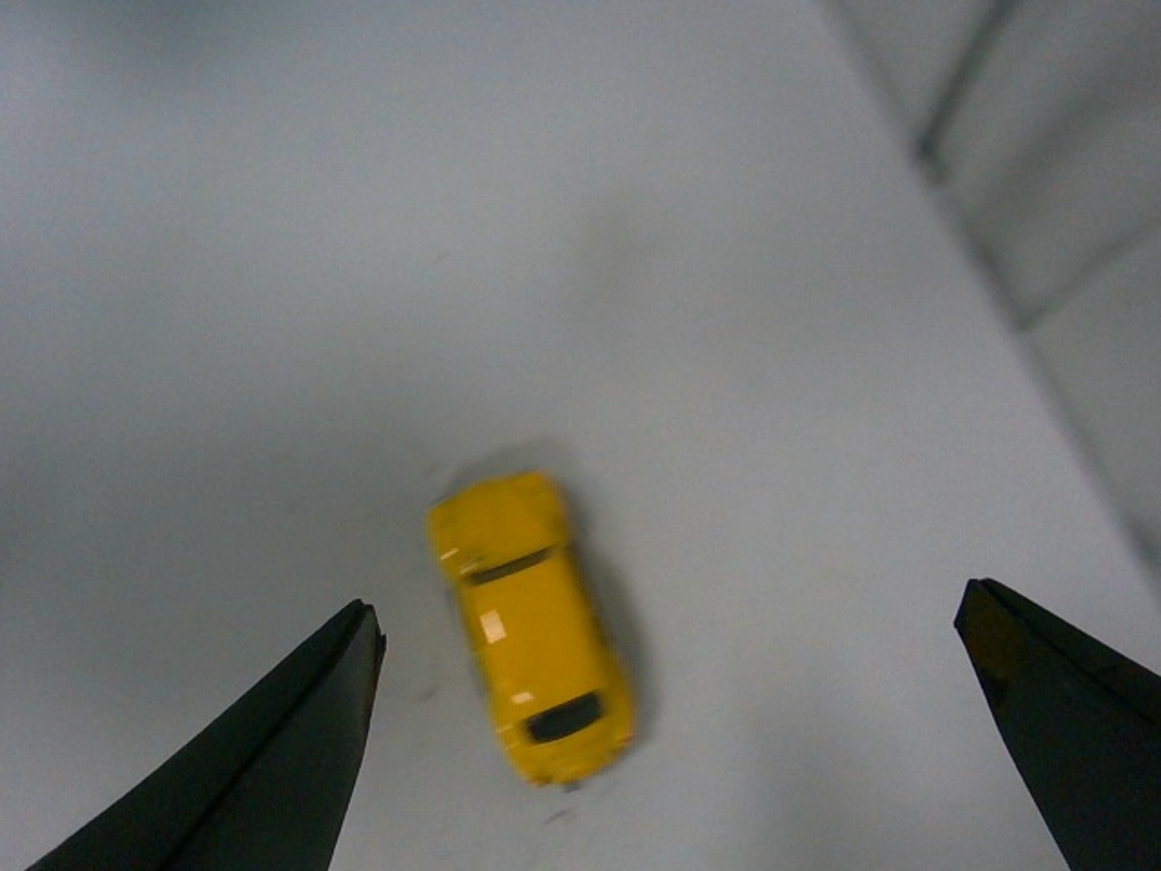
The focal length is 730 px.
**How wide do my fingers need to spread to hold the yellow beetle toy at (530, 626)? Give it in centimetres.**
4.3 centimetres

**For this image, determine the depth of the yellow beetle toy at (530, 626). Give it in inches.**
9.6 inches

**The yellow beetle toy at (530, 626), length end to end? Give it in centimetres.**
10.7 centimetres

